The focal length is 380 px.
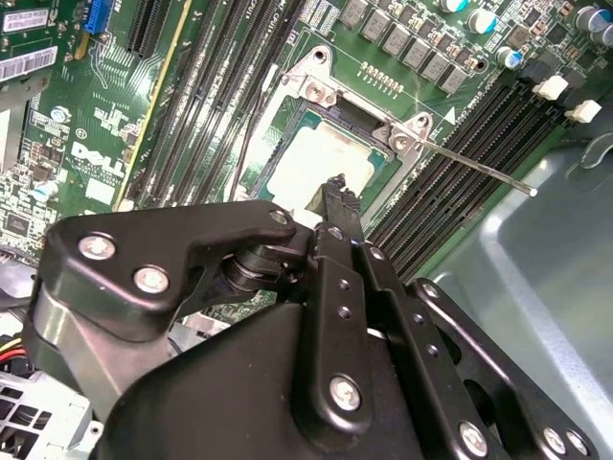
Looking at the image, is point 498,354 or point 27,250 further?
point 27,250

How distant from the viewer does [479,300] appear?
18.6cm

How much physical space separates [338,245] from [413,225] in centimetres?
10.2

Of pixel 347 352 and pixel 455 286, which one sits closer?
pixel 347 352

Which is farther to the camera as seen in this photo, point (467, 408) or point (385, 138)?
point (385, 138)

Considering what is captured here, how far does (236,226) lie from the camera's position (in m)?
0.10

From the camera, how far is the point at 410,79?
16.6 cm

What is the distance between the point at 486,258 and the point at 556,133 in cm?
6.8

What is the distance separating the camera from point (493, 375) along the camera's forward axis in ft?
0.33

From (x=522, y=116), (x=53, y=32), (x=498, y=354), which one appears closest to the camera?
(x=498, y=354)

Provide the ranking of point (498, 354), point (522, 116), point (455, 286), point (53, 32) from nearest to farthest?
point (498, 354), point (53, 32), point (522, 116), point (455, 286)

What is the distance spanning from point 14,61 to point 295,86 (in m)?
0.10

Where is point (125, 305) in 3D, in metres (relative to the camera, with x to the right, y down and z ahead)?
(-0.030, 0.013, 0.063)

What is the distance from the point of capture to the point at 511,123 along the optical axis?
17.6 centimetres

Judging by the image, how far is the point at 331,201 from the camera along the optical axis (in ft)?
0.49

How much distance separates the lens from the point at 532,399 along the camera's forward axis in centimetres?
9.1

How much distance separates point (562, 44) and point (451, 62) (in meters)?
0.05

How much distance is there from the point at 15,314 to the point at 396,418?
0.25 metres

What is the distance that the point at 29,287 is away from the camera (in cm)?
25.0

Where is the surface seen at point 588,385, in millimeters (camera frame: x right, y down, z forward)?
(97, 54, 128)

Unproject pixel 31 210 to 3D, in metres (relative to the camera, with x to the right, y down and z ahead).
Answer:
(-0.151, -0.010, 0.207)

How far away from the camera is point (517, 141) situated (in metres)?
0.18

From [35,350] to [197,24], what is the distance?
130 mm
